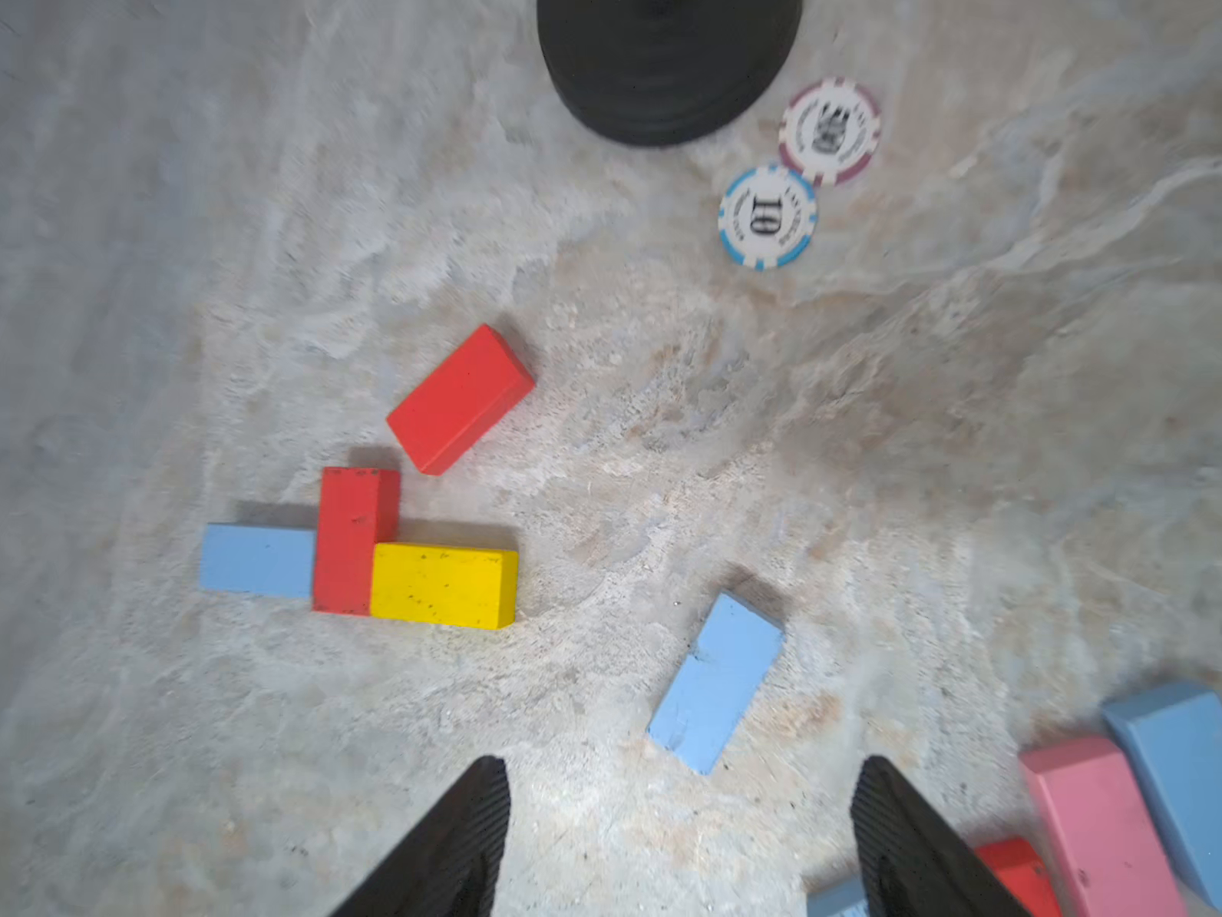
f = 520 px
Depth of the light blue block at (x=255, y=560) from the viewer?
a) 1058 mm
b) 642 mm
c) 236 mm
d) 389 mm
c
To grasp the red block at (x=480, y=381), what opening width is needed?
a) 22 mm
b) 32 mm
b
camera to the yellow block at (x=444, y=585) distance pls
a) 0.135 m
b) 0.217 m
b
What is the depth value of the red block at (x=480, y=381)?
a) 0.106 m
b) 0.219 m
b
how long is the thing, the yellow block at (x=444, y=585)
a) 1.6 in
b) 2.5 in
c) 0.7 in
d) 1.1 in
b
